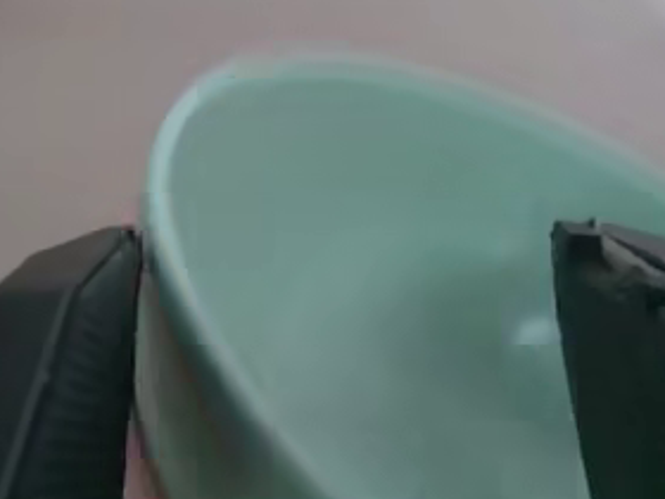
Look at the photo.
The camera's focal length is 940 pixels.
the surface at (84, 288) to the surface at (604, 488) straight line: 5.1 centimetres
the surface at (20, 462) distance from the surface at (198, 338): 3.4 centimetres
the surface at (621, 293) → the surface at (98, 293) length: 4.6 centimetres
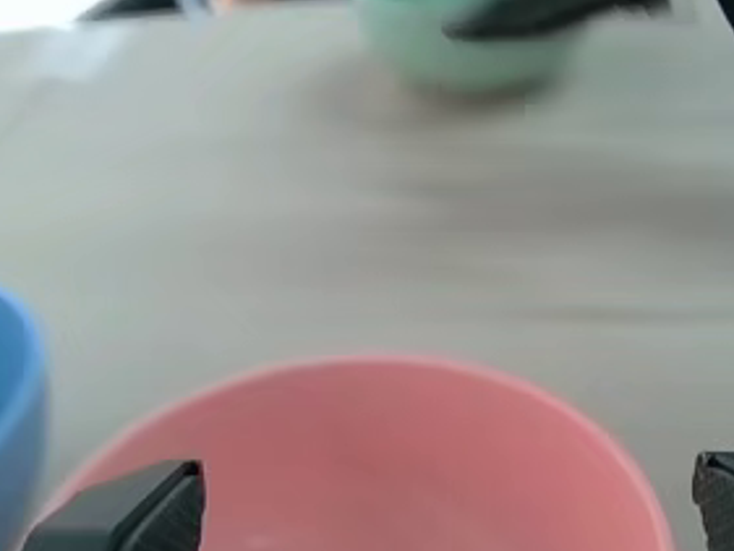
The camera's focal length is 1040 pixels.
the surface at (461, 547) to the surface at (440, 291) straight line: 15.6 centimetres
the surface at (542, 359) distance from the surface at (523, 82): 21.0 centimetres
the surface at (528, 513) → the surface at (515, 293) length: 15.8 centimetres
